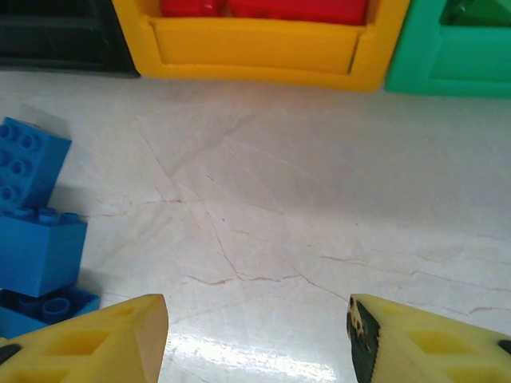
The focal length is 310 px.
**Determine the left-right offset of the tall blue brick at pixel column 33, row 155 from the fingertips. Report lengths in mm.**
Maybe 129 mm to the left.

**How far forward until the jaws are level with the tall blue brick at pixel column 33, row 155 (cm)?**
Still 10.3 cm.

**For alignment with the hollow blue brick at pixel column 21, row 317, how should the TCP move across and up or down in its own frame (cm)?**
Go 12.5 cm to the left and 6.1 cm down.

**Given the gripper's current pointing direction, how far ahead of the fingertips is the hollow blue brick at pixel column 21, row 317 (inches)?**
Close to 2.0 in.

